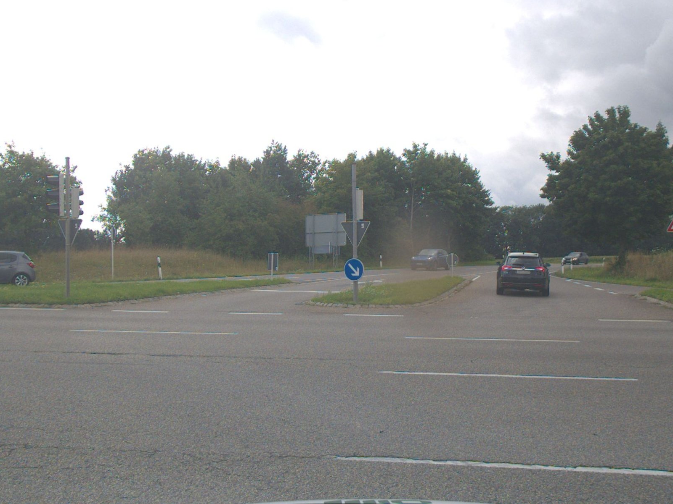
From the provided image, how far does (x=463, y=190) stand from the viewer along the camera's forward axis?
7322cm

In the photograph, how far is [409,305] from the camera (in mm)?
18462

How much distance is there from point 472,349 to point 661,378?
2.95 metres

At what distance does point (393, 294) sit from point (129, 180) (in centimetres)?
4813

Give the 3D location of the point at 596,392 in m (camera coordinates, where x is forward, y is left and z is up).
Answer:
(7.21, -2.77, -1.43)

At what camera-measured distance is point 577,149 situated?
4832cm

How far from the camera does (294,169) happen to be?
6662cm

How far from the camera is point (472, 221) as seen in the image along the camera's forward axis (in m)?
78.3

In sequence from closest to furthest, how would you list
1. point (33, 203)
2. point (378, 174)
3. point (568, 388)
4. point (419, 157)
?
point (568, 388), point (33, 203), point (378, 174), point (419, 157)

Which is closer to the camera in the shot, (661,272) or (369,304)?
(369,304)

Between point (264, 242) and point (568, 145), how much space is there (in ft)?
75.6

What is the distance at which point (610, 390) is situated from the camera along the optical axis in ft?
24.1

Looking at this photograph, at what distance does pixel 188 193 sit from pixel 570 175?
33.0 m

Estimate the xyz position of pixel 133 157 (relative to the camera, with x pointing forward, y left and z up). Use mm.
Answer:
(64364, 19203, 8560)

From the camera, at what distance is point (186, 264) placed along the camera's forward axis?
42684 mm

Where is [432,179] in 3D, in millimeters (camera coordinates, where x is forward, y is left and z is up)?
(70780, -10004, 7218)

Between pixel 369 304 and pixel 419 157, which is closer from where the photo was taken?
pixel 369 304

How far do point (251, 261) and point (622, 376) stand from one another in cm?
4083

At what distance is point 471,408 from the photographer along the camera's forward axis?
646 cm

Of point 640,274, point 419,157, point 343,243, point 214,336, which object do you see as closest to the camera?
point 214,336

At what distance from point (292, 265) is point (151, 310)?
31.3 m

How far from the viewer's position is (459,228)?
257ft

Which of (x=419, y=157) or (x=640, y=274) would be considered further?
(x=419, y=157)
